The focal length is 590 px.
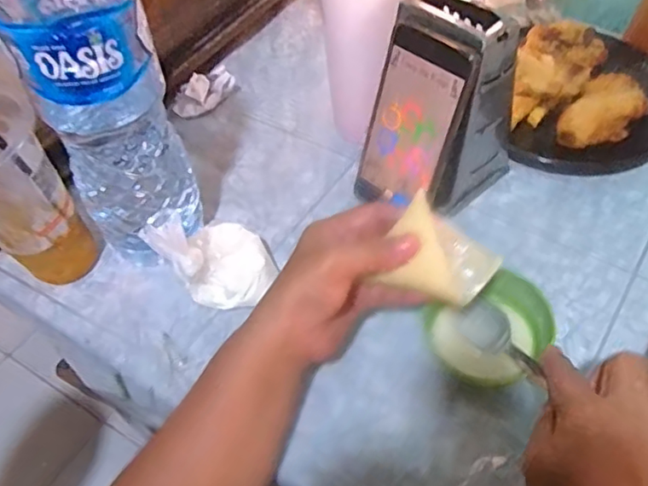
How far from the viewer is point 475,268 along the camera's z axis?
0.38 meters

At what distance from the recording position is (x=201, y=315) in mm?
488

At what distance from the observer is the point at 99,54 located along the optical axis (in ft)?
1.17

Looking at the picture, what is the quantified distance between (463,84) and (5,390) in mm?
1350

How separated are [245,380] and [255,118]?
0.34m

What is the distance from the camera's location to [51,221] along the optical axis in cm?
45.0

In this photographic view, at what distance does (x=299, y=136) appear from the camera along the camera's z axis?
61.9 cm

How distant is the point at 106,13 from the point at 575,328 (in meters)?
0.39

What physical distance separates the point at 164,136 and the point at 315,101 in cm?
23.9

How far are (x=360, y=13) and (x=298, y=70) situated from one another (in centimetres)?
21.3

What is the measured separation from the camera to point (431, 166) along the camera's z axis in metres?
0.48

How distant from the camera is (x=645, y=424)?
0.29 meters

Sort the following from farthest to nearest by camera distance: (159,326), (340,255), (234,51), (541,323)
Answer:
(234,51), (159,326), (541,323), (340,255)

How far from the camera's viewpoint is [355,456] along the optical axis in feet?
1.33

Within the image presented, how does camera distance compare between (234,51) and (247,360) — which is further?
(234,51)

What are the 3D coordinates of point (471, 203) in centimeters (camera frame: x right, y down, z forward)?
(13.7, -3.6, 53.7)

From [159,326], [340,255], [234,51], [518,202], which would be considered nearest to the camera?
[340,255]

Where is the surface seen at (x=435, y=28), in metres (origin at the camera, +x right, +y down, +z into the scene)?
(0.086, -0.163, 0.448)

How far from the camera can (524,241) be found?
1.657 ft

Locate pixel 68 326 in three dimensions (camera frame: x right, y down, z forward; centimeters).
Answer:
(-20.6, 6.8, 48.8)

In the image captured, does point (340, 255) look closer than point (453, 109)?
Yes

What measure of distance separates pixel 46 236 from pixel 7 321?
3.642 ft
